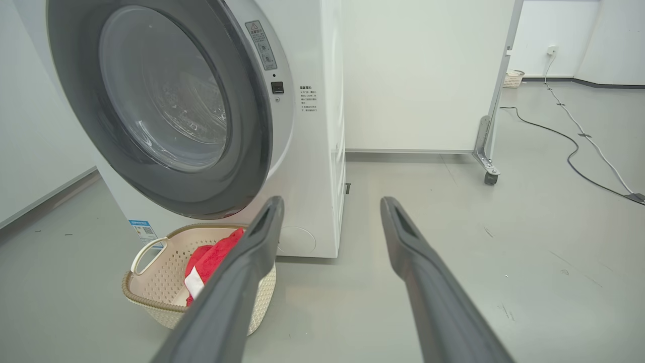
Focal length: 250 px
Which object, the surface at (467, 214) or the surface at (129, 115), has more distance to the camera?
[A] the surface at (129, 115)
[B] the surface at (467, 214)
[B]
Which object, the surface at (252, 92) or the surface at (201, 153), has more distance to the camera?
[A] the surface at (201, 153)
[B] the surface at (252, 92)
[A]
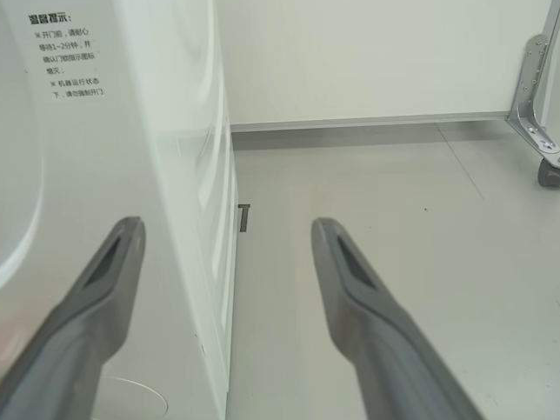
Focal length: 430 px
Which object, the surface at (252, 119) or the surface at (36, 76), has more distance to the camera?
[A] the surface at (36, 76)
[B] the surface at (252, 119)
[B]
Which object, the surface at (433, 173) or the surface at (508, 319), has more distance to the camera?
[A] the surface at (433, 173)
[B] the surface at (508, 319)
[A]
